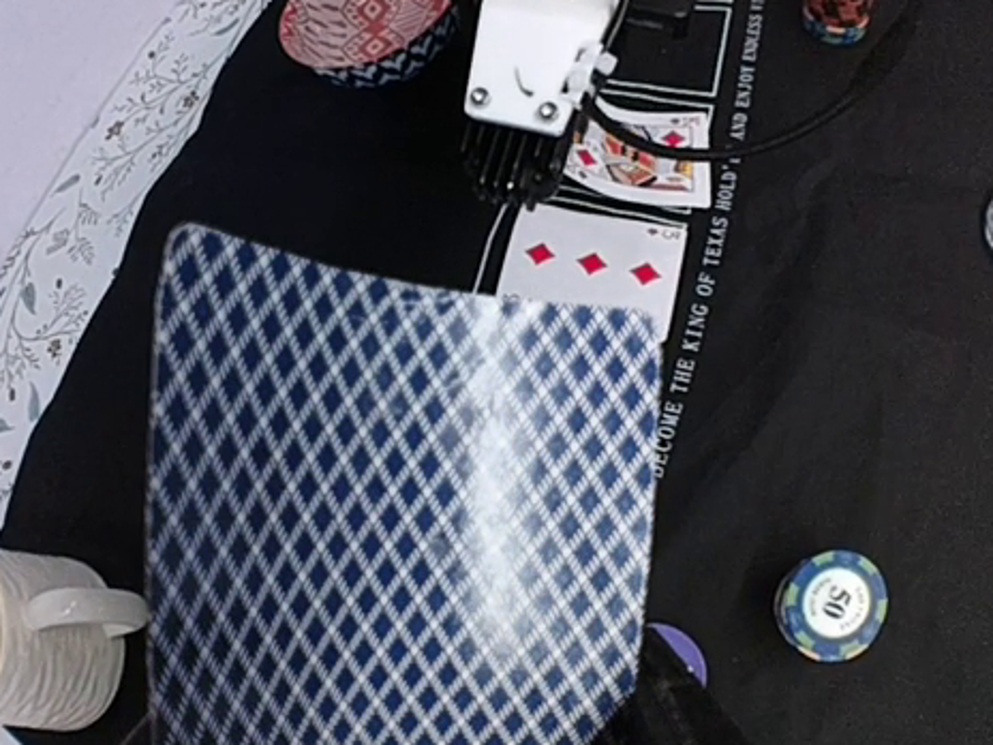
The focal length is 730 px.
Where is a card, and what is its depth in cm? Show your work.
Location: (563, 257)
Edges: (508, 247), (678, 282)
Apparent size = sqrt((678 - 508)^2 + (282 - 247)^2) = 174 px
True size ≈ 8.5 cm
Depth = focal length * true size / apparent size = 730 * 8.5 / 174 = 35.7 cm
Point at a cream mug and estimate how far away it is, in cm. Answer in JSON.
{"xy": [11, 632], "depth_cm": 27.3}
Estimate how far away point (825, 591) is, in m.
0.227
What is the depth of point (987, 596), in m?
0.226
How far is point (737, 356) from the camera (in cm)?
30.9
